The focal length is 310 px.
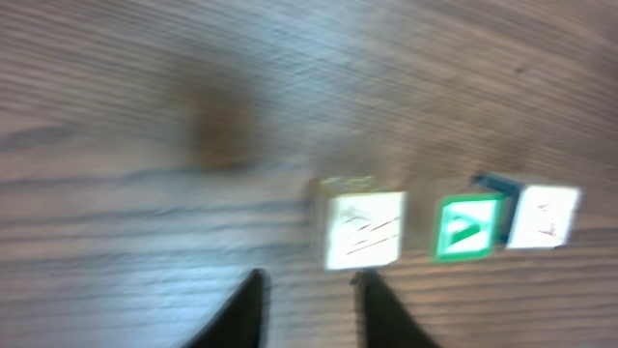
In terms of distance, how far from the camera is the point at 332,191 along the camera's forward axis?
5.03 inches

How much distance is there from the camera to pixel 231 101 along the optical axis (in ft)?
0.425

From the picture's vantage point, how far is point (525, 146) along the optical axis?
0.556 feet

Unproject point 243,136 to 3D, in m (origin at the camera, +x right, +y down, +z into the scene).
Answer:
(-0.028, -0.016, 0.134)

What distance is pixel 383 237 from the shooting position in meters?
0.126

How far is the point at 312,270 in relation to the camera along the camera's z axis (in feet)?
0.513

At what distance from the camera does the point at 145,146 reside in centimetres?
12.6

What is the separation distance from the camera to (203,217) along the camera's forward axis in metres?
0.138

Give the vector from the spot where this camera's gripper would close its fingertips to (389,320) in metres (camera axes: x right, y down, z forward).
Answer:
(0.017, -0.004, -0.032)

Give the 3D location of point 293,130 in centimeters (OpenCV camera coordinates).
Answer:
(-0.7, -2.0, 13.8)

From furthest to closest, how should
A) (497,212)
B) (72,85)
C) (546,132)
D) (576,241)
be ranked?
(576,241), (546,132), (497,212), (72,85)

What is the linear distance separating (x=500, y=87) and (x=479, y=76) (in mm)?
14

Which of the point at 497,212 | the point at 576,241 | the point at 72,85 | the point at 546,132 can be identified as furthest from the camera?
the point at 576,241

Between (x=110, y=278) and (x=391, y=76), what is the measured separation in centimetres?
15.3

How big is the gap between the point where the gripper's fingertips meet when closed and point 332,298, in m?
0.075

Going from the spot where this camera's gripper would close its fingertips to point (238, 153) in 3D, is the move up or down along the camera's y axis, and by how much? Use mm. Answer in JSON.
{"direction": "up", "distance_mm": 43}

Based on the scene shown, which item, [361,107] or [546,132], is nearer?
[361,107]

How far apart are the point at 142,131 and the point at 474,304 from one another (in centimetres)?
20.1

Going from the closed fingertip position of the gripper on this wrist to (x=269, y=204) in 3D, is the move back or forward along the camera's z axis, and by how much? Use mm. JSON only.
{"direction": "forward", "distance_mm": 48}

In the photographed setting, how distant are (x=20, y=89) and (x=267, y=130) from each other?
0.090 m

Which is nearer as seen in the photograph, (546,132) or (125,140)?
(125,140)

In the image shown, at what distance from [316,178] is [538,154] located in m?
0.128

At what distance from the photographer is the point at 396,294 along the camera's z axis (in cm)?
17.2

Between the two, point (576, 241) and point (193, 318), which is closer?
point (193, 318)

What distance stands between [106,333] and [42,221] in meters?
0.057

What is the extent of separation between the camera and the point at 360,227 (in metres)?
0.123

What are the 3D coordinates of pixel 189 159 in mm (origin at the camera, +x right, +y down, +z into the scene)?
(-50, -6, 131)
